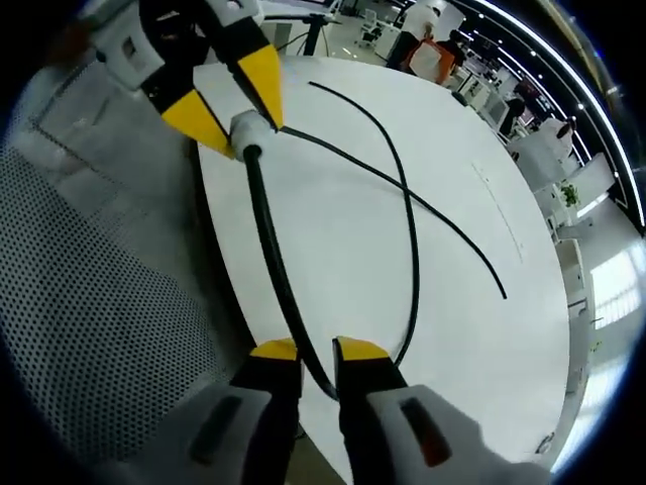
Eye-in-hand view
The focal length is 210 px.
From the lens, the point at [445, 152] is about 0.385 m away.
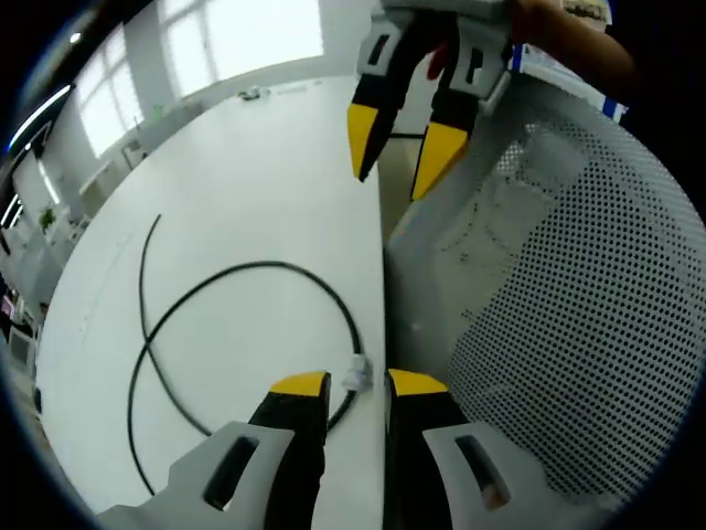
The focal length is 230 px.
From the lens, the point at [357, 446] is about 0.155 m away.
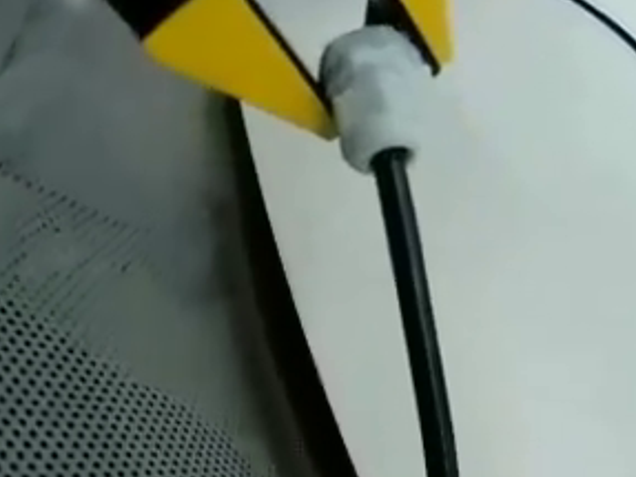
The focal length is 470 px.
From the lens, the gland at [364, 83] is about 0.090 m away.
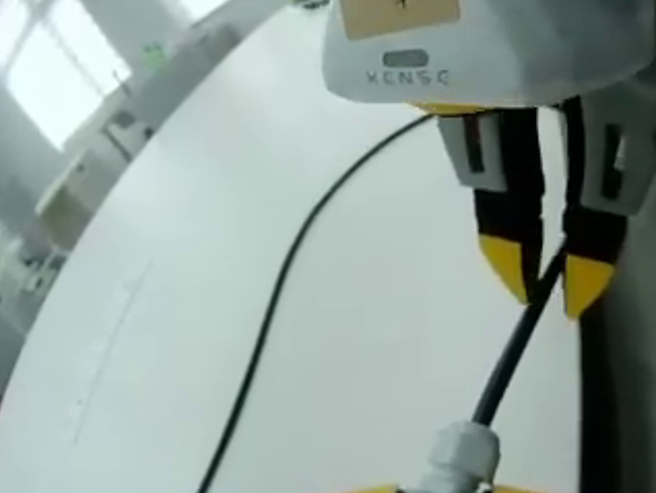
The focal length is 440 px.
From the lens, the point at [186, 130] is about 1.075 m away.
